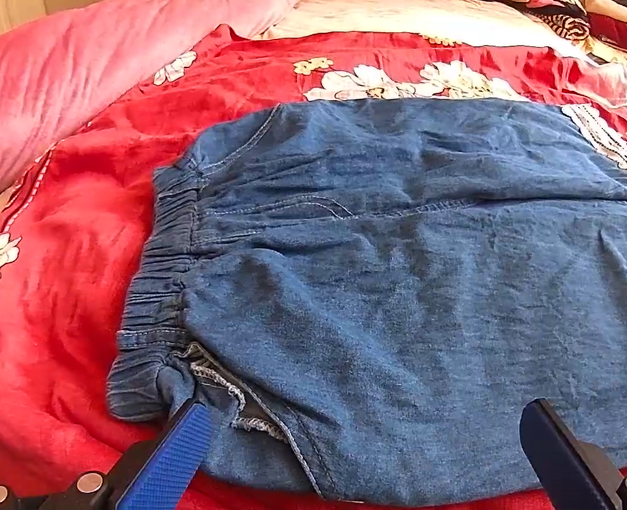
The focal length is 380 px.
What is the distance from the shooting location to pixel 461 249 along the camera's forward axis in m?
0.214

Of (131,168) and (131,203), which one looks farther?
(131,168)

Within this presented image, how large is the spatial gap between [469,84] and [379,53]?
0.402ft

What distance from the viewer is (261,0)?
2.453 feet

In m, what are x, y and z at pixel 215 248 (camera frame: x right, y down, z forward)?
(-0.056, -0.004, 0.214)

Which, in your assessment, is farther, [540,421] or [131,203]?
[131,203]

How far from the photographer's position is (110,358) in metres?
0.186

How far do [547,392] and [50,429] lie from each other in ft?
0.818

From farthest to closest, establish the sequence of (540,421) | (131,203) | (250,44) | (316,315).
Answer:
(250,44) → (131,203) → (316,315) → (540,421)

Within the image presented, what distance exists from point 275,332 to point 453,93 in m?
0.357

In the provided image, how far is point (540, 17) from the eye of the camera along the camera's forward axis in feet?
4.012

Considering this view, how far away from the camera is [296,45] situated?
55.0cm

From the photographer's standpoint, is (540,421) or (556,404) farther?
(556,404)

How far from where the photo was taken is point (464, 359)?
171 millimetres

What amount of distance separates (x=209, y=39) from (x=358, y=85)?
346 millimetres

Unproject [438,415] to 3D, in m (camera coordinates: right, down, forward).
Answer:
(0.055, 0.071, 0.152)

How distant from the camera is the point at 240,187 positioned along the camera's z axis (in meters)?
0.248

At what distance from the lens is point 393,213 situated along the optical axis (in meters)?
0.241

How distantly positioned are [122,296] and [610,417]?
28.4 cm

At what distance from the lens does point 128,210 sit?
28.1 cm

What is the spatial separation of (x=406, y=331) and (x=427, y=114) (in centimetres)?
23.1

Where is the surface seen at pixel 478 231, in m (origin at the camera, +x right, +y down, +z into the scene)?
(0.104, -0.017, 0.226)

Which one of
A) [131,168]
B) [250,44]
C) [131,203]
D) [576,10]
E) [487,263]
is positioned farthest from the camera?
[576,10]
